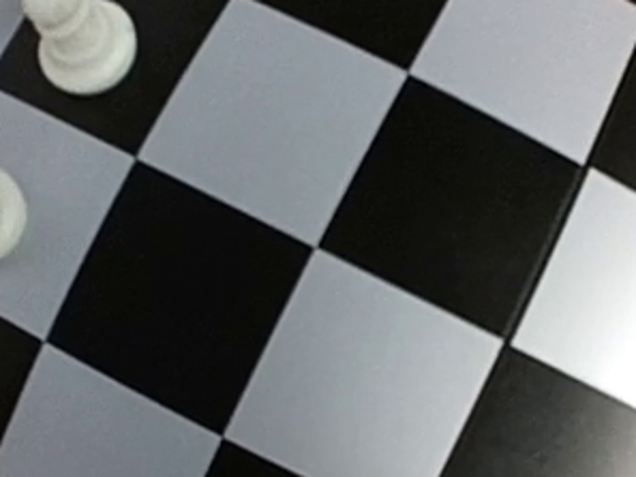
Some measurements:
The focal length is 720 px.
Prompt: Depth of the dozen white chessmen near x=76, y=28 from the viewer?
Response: 9.8 centimeters

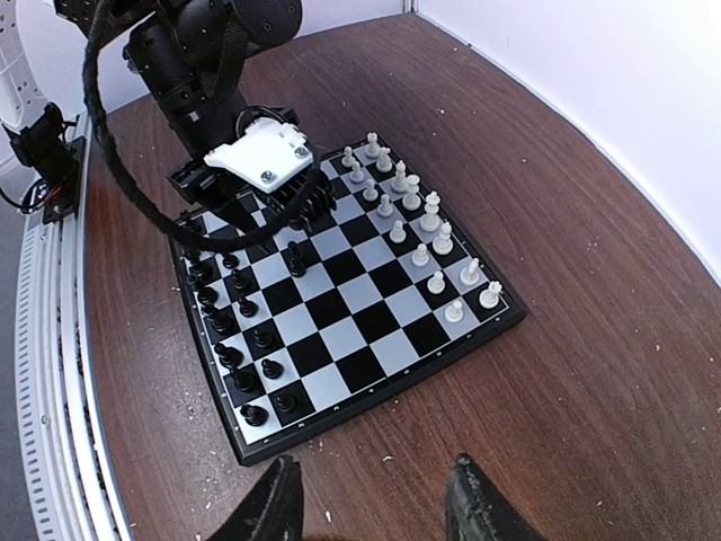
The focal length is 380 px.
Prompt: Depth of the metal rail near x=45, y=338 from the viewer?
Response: 34.1 centimeters

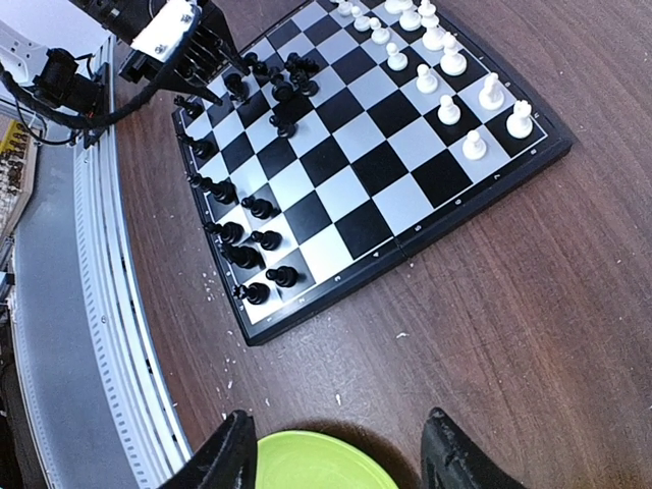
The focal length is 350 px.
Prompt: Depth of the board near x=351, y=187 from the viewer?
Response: 24.5 centimeters

